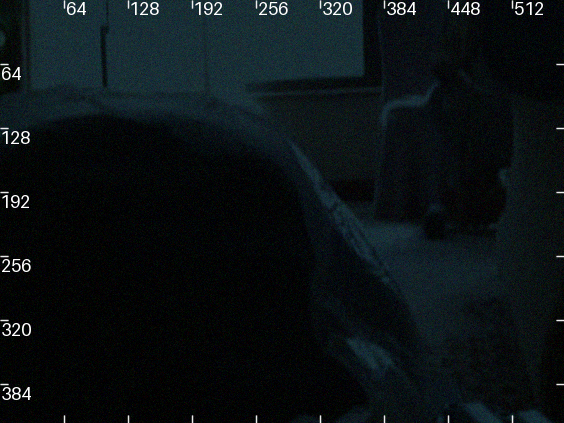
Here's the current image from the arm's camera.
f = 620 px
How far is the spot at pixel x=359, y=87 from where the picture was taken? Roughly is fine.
It's about 3399 millimetres away.
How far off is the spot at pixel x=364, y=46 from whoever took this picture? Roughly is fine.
Roughly 3530 millimetres from the viewpoint.
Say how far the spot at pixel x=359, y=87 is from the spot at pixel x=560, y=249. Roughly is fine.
My estimate is 2597 millimetres.
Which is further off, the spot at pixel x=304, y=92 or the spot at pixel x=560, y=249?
The spot at pixel x=304, y=92 is the more distant one.
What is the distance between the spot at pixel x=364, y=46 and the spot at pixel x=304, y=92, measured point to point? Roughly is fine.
I get 401 millimetres.
